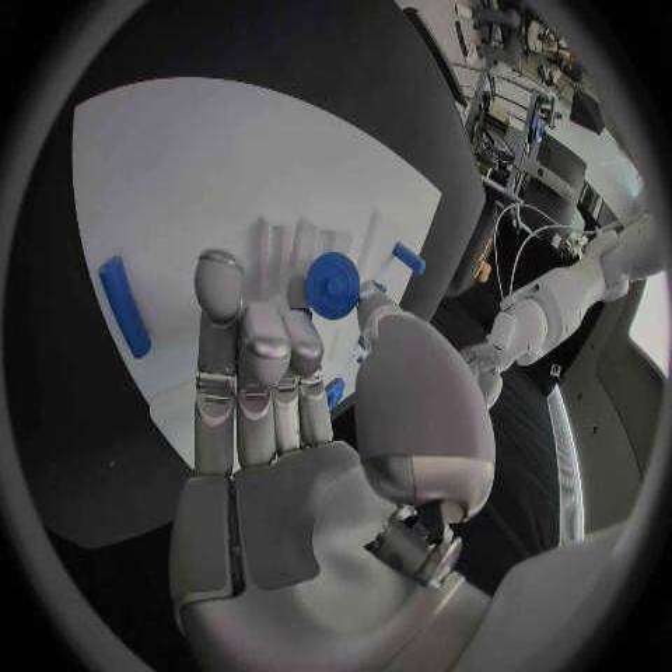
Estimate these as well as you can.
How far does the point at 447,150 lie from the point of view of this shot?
0.187 meters
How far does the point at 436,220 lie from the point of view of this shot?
0.272 meters
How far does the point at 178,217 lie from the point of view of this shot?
0.075 meters
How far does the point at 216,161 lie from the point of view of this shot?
0.073 meters
